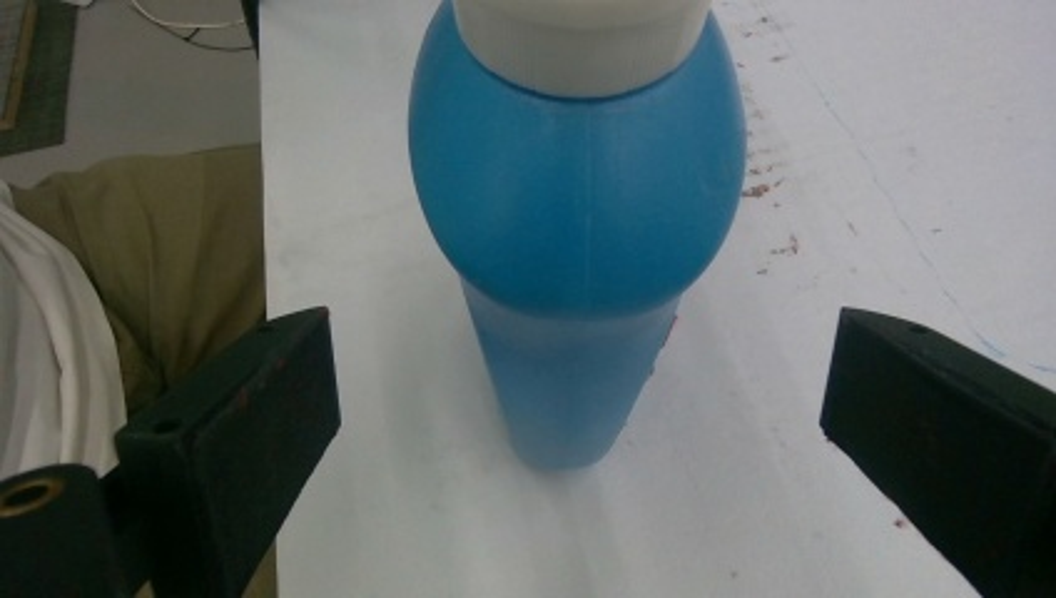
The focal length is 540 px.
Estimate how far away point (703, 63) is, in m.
0.070
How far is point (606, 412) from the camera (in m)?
0.134
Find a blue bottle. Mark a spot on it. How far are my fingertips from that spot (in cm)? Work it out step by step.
Where the fingertips would meet: at (569, 329), depth ≈ 11.2 cm
Blue bottle: at (576, 118), depth ≈ 6.5 cm
Ahead = object depth - fingertip depth = 6.5 - 11.2 = -4.7 cm
Right of the fingertips ≈ -0.3 cm
Down from the fingertips ≈ -2.8 cm
Straight-line distance = √(ahead² + right² + down²) = √((-4.7)² + (-0.3)² + (-2.8)²) = 5.5 cm
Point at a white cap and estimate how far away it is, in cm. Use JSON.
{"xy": [576, 48], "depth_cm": 5.8}
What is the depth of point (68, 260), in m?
0.344
